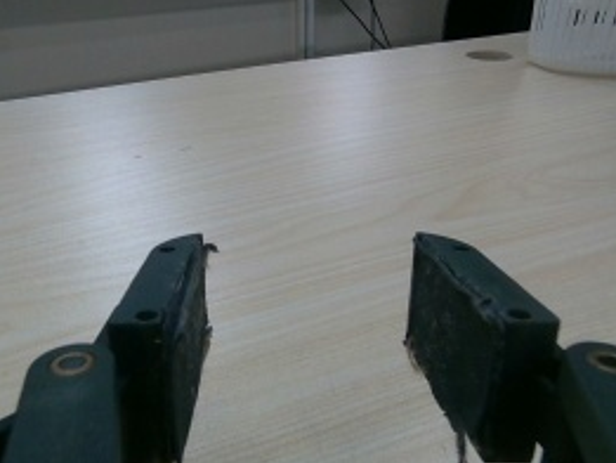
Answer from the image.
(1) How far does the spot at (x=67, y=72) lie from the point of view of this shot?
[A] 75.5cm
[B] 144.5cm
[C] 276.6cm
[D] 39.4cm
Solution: B
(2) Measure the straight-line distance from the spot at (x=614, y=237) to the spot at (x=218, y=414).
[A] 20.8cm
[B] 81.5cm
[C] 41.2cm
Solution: A
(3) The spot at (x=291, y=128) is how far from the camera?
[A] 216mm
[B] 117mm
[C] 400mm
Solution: C
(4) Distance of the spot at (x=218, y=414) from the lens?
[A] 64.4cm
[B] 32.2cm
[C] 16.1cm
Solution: C
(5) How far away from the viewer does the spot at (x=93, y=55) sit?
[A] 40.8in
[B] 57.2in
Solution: B
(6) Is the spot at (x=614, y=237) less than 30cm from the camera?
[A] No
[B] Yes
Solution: B
